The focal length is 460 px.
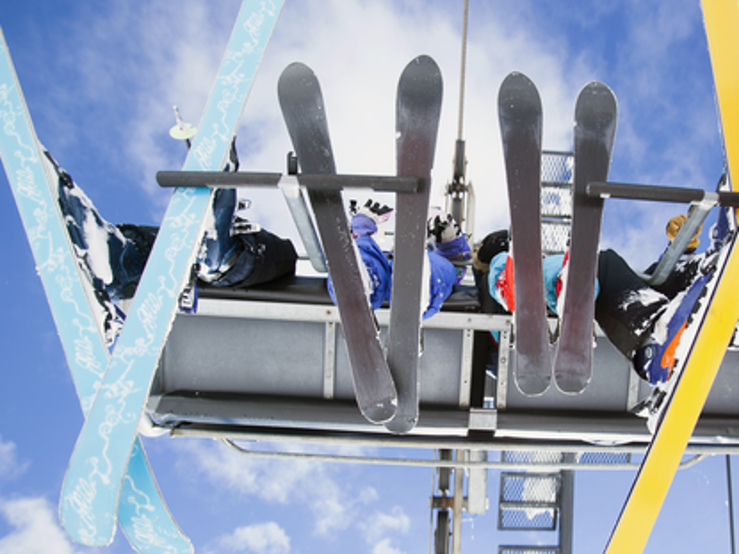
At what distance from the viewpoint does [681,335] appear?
139cm

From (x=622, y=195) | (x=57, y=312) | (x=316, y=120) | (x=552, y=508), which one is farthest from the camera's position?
(x=552, y=508)

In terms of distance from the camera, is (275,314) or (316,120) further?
(275,314)

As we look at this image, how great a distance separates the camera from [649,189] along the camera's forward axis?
1304mm

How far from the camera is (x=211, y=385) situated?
2.28 m

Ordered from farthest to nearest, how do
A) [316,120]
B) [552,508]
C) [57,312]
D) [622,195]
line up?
[552,508], [57,312], [316,120], [622,195]

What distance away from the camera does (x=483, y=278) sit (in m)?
2.20

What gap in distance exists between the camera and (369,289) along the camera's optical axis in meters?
1.74

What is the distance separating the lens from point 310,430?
2.34 metres

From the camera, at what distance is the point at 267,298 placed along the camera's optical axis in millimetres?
2103

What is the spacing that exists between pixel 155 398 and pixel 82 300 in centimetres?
58

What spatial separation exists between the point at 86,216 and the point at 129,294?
33cm

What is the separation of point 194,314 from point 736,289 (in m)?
2.14

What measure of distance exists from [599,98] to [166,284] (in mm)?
1539

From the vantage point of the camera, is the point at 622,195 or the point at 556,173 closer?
the point at 622,195

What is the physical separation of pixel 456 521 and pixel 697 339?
10.4 ft

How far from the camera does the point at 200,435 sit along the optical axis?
2255 mm

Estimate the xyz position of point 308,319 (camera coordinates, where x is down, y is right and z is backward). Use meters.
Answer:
(0.19, -0.23, -2.09)

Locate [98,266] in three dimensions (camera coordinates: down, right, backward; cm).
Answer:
(-2, -96, -202)

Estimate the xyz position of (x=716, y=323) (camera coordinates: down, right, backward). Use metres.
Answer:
(0.14, 1.12, -1.26)

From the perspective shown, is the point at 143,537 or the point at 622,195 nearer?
the point at 622,195

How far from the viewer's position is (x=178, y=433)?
2.22 meters

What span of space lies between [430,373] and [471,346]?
0.76 feet
